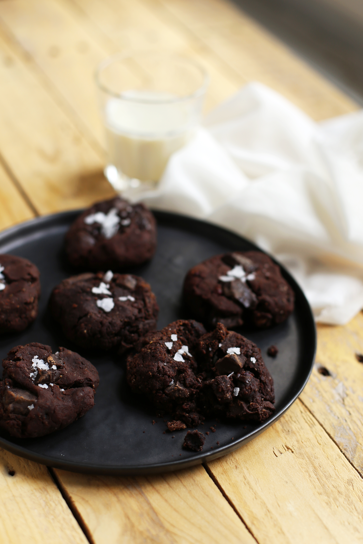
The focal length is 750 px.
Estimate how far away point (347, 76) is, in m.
0.77
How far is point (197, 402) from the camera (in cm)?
43.3
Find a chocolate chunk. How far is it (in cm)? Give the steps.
Position in the image: (240, 293)
Edge pixels: (223, 282), (256, 303)
Span in pixels = sqrt((256 - 223)^2 + (303 - 282)^2) = 39 px
Actual span: about 2.5 cm
Depth = focal length * actual span / span in pixels = 750 * 2.5 / 39 = 48.1 cm
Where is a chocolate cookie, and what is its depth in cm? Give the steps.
Position in the image: (202, 374)
Edge pixels: (128, 358), (272, 390)
Span in pixels = sqrt((272 - 128)^2 + (390 - 358)^2) = 148 px
Actual span: about 8.5 cm
Depth = focal length * actual span / span in pixels = 750 * 8.5 / 148 = 43.1 cm
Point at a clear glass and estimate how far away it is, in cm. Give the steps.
Position in the image: (147, 112)
Edge pixels: (124, 189), (165, 54)
Span in pixels = sqrt((165 - 124)^2 + (189 - 54)^2) = 141 px
Actual span: about 10.9 cm
Depth = focal length * actual span / span in pixels = 750 * 10.9 / 141 = 58.0 cm
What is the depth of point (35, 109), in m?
0.66
